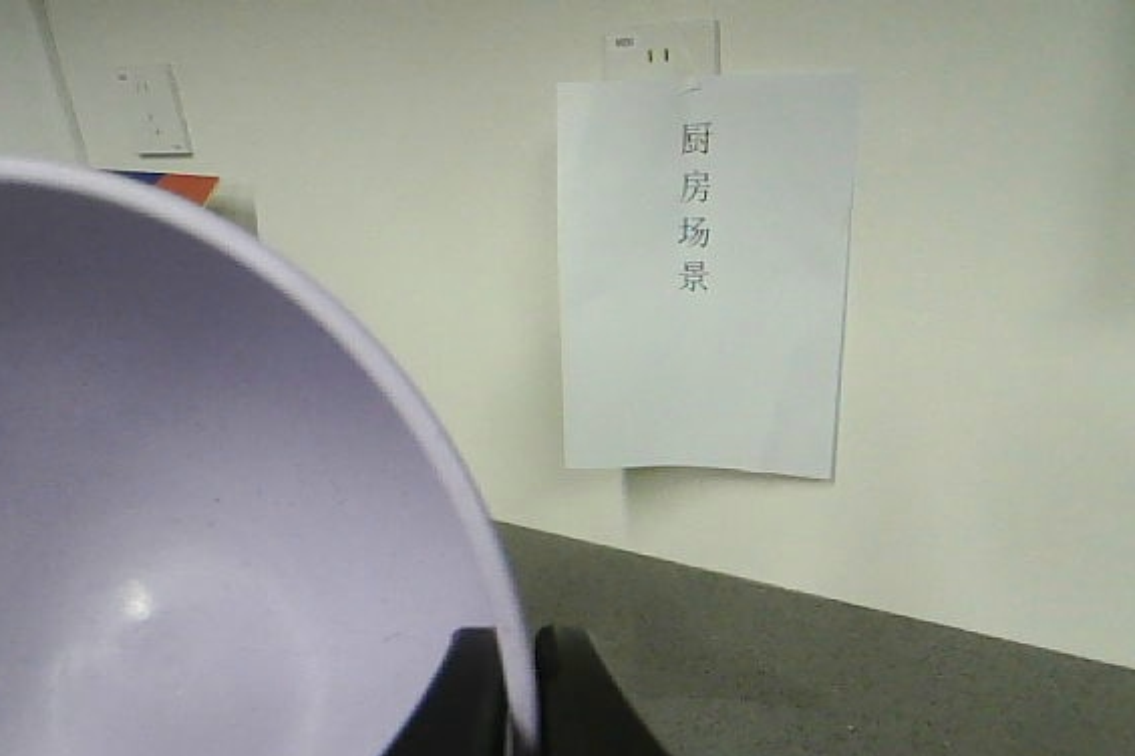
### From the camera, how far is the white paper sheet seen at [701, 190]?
About 70.9 centimetres.

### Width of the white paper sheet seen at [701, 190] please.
About 20.5 centimetres.

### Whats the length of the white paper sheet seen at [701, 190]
About 29.5 centimetres.

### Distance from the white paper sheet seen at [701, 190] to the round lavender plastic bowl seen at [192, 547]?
About 60.3 centimetres.

